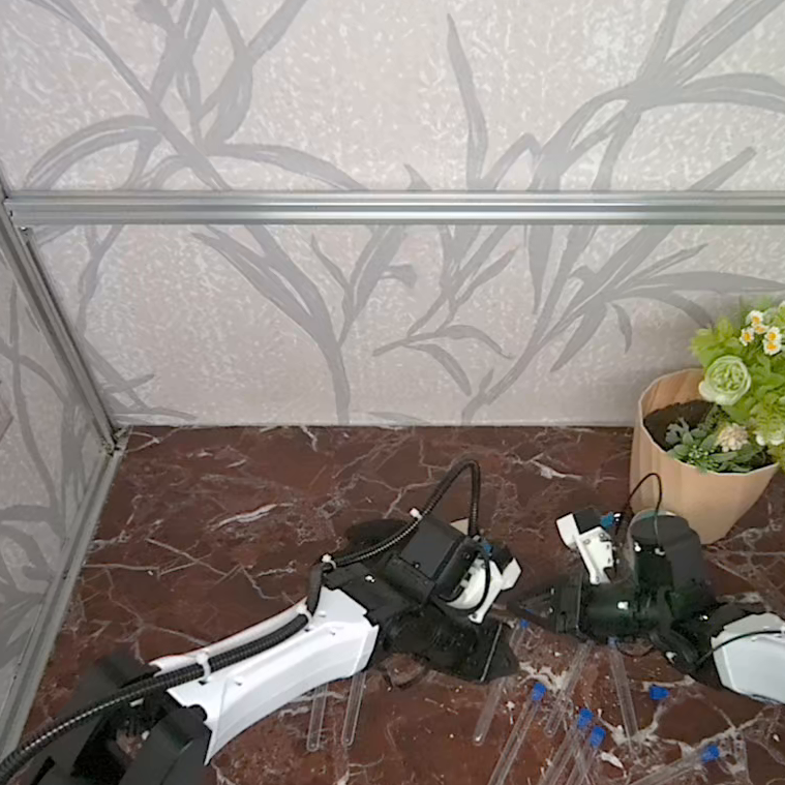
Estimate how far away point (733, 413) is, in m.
0.91
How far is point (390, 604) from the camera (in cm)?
62.9
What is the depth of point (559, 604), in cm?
81.2
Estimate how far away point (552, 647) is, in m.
0.98
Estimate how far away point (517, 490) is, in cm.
115.5
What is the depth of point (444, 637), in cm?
73.0
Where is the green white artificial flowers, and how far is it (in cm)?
(763, 410), 88.2 cm
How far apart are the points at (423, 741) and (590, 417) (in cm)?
61.7
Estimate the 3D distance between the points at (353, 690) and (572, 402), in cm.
59.6
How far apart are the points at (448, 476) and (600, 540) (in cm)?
22.0
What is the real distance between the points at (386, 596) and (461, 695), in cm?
35.2
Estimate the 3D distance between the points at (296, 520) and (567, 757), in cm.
50.5
